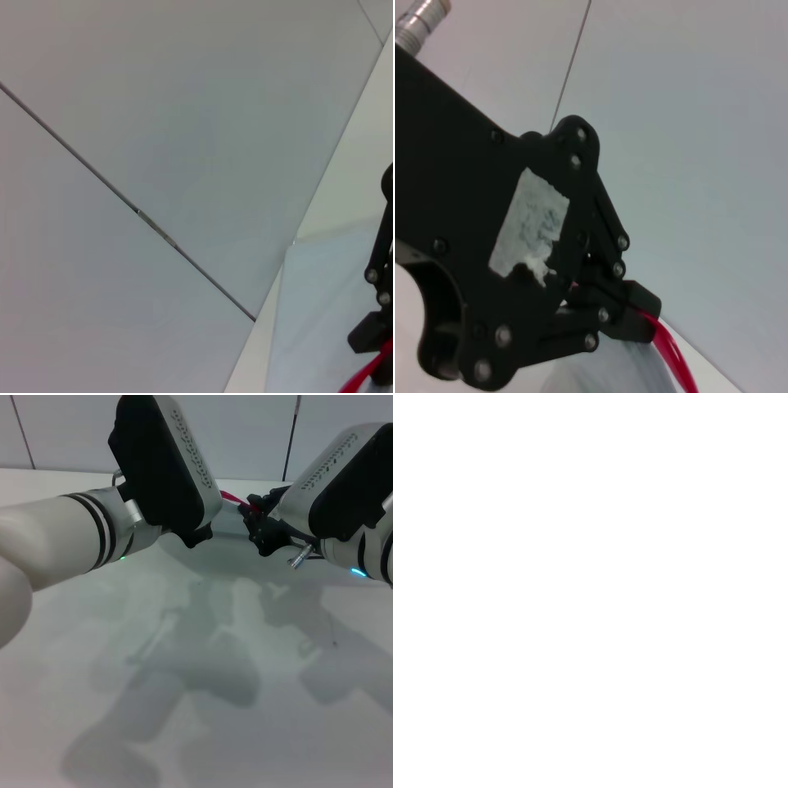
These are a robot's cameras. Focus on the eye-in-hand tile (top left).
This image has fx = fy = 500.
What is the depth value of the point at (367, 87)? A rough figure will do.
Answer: 60 cm
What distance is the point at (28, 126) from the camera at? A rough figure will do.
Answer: 33 cm
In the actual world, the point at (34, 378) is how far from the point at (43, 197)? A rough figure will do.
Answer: 12 cm
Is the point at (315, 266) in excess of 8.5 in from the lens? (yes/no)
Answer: yes
